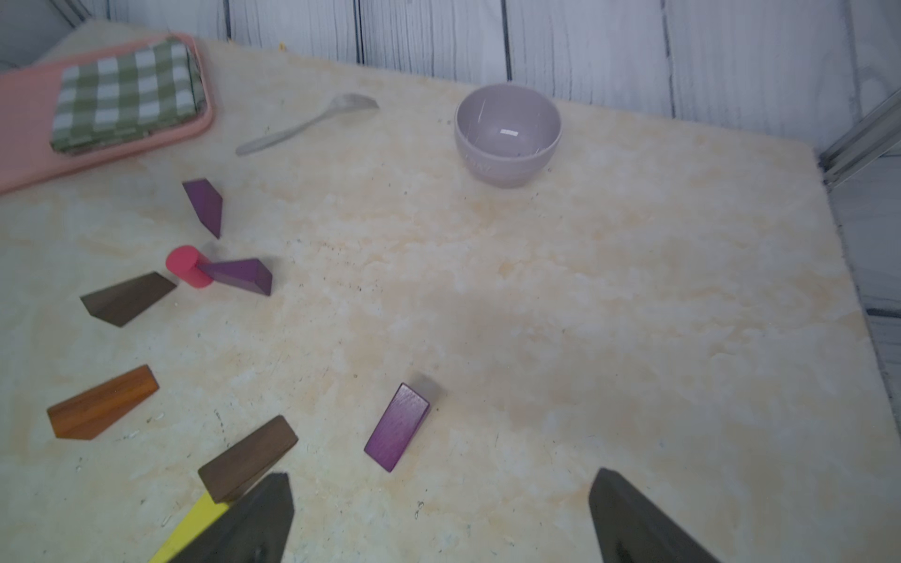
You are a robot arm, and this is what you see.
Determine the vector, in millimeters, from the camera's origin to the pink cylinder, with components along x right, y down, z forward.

(-248, -34, 299)

